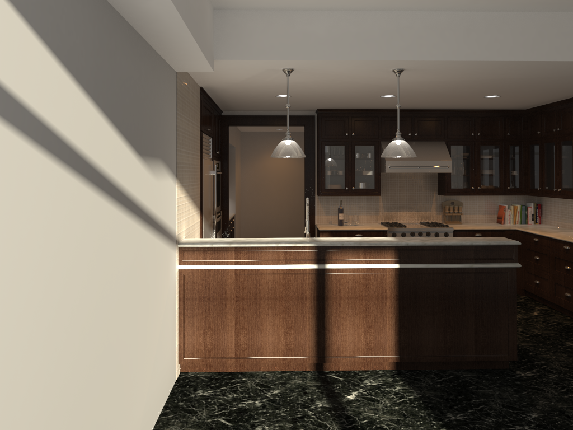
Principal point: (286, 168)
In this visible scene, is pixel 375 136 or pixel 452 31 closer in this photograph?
pixel 452 31

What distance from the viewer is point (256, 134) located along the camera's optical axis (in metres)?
10.9

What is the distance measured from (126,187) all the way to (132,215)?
0.20 m

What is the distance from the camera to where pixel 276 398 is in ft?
12.0

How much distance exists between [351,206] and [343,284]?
338cm

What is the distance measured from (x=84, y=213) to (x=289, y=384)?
253 centimetres

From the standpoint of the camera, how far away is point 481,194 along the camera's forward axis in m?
7.18

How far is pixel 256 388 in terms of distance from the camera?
151 inches

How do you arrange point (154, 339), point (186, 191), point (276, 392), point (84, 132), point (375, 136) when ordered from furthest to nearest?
point (375, 136) > point (186, 191) > point (276, 392) > point (154, 339) > point (84, 132)

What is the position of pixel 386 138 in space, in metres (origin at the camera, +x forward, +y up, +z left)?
(7.15, 0.44, -1.45)

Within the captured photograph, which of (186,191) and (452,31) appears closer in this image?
(452,31)

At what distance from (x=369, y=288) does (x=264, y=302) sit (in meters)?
0.87

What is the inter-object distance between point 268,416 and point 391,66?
293 cm

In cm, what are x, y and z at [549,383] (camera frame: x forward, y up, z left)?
(391, -170, -208)

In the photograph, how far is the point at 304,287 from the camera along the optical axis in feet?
13.5

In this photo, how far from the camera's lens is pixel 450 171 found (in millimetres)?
6868

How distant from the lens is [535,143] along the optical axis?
6.96 metres

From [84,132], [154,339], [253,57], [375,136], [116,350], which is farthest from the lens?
[375,136]

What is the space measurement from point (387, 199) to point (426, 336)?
347 cm

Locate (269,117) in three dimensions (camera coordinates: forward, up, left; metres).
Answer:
(7.41, 0.76, 0.26)

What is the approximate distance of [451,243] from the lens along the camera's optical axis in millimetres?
4114

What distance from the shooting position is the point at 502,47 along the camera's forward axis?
408 centimetres

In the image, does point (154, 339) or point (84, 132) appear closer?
point (84, 132)
